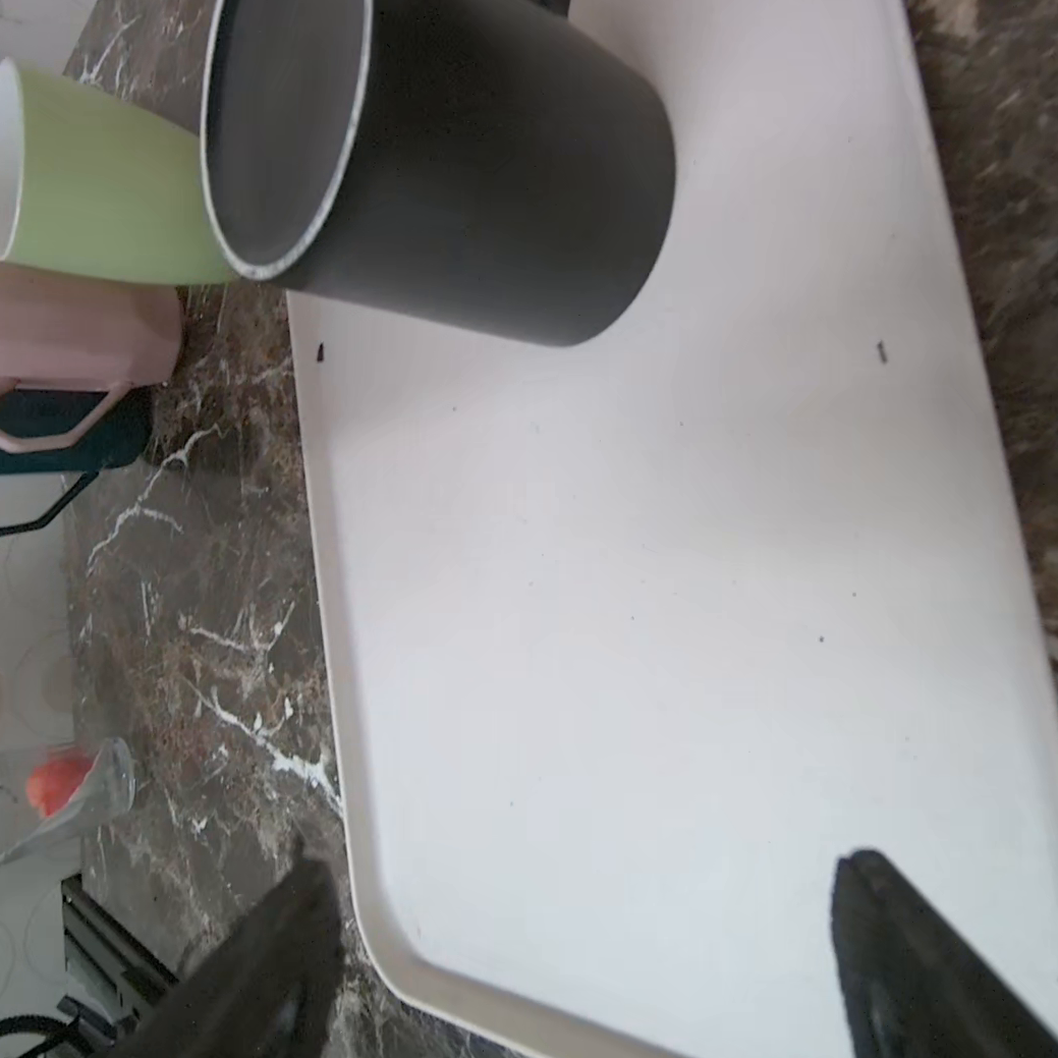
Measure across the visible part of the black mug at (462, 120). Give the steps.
Real span ≈ 12.0 cm
Edges: (203, 120), (667, 120)
Span in pixels = 667 - 203 = 464 px
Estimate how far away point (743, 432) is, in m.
0.18
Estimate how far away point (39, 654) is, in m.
0.68
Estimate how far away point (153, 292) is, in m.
0.42
